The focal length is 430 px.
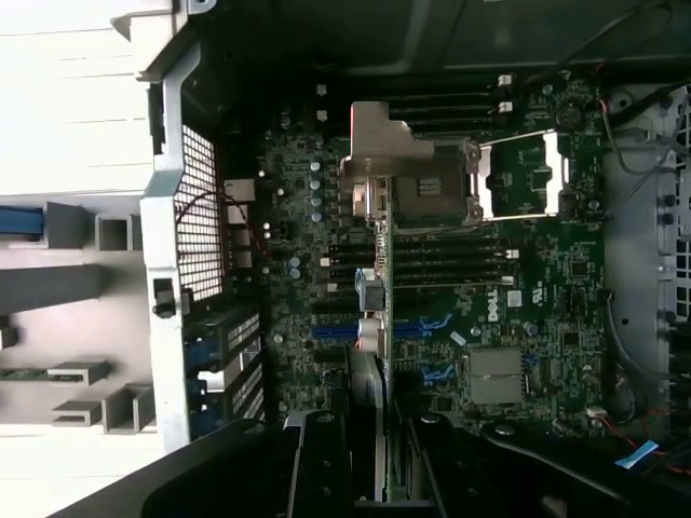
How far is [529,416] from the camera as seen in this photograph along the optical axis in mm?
355

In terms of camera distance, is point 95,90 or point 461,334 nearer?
point 461,334

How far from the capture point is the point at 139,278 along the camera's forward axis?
14.89 inches

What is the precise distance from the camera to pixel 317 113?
330 millimetres

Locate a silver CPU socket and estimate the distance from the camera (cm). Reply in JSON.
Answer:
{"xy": [432, 194], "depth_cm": 34.7}

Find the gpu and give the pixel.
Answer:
(371,324)

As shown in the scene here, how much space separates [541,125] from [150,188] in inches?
11.76

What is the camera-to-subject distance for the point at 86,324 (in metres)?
0.381

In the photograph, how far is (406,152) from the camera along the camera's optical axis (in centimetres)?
12.1

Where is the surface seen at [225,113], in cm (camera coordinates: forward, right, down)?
(32.7, -9.2, -11.6)

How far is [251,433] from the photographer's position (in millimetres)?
99

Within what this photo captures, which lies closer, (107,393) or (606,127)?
(606,127)

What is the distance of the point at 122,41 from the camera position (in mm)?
372

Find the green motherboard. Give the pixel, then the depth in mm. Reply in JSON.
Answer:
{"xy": [518, 313], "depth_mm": 351}

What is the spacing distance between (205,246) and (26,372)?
0.231m

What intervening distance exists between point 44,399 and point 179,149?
31.2 cm

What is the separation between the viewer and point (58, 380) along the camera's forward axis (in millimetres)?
355

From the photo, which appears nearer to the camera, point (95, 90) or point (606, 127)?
point (606, 127)

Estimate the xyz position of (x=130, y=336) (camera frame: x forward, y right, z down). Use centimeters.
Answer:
(38.0, -19.3, 6.5)

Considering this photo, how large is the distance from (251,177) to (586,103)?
0.921ft
